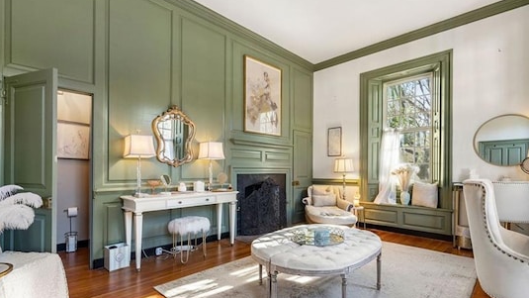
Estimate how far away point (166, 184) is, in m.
3.61
